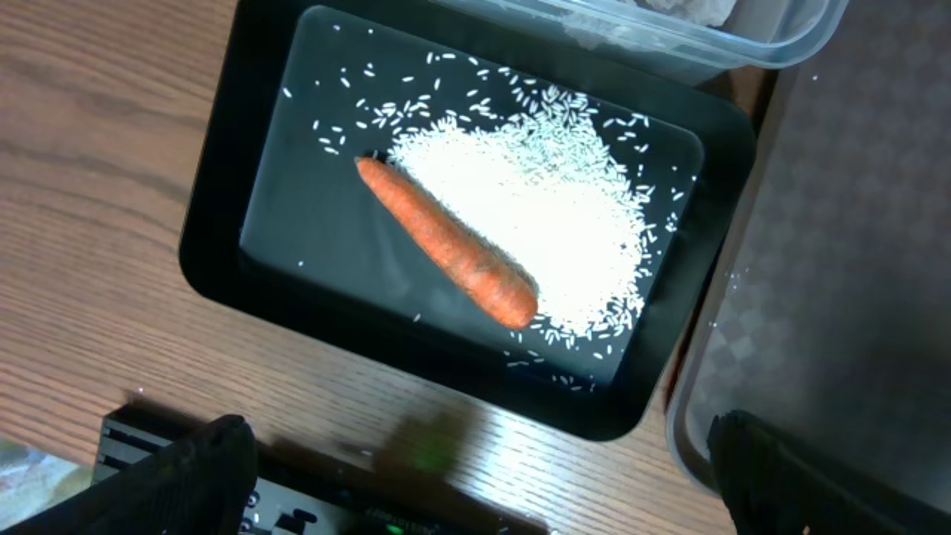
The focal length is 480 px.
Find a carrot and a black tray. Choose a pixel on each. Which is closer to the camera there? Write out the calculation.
Carrot: pixel (497, 289), depth ~ 26.7 cm
Black tray: pixel (242, 247), depth ~ 30.4 cm
Compare the depths: 26.7 < 30.4
Closer to the camera: carrot
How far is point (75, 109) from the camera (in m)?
0.303
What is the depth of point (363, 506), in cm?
30.2
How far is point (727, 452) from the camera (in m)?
0.088
